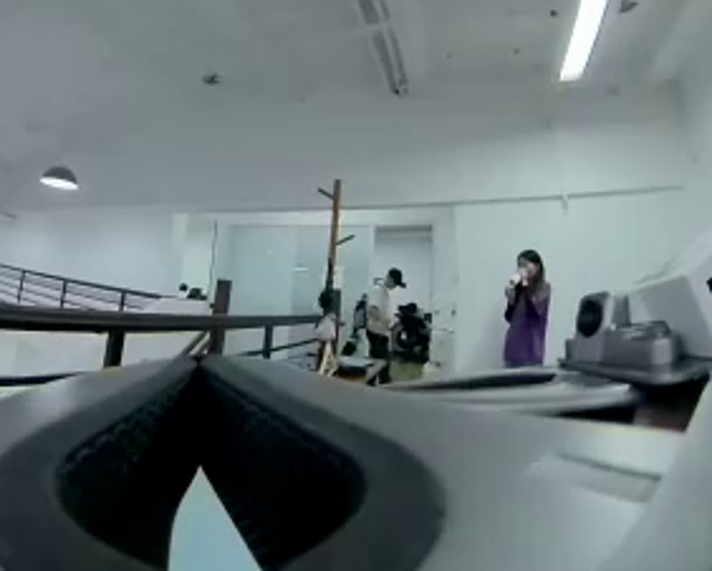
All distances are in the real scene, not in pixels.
Prompt: How far are the spot at pixel (135, 236) and the spot at pixel (407, 54) from each other?
Response: Around 13.9 feet, point to point.

Prompt: The spot at pixel (407, 54) vs the spot at pixel (13, 125): is the first one nearer the camera? Answer yes or no.
Response: Yes.

Prompt: which is nearer, the spot at pixel (243, 77) or the spot at pixel (135, 236)
Response: Going with the spot at pixel (243, 77).

Prompt: What's the range from the camera to the spot at pixel (480, 208)?
Response: About 13.8 feet from the camera.

